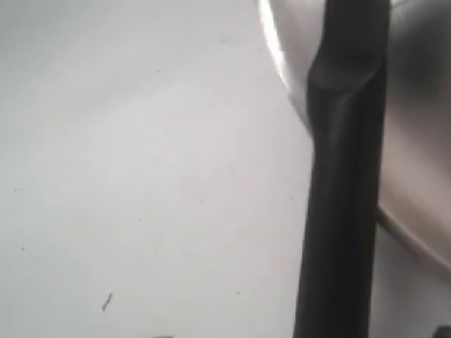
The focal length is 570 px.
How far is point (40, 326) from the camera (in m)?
0.211
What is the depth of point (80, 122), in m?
0.202
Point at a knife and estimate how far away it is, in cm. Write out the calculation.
Pixel: (345, 95)
Edges: (304, 246), (373, 250)
Span in the image = √((373 − 304)² + (250 − 246)²) = 69 px
Actual span ≈ 1.6 cm
Distance = focal length × actual span ÷ span in the image = 570 × 1.6 ÷ 69 = 13.2 cm
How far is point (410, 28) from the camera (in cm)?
14.8
